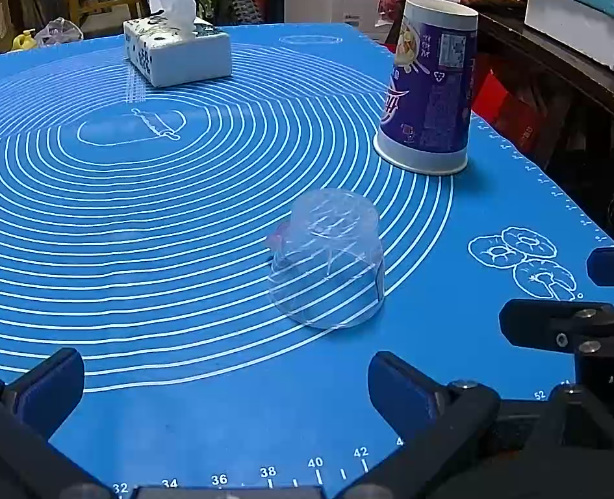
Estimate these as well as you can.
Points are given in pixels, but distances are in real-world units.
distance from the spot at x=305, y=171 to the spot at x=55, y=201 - 180 millimetres.
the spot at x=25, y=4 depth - 1577 millimetres.
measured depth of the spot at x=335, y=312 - 233 millimetres.
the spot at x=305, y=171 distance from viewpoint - 350 millimetres.
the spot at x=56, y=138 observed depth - 370 millimetres.
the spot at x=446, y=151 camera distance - 351 millimetres.
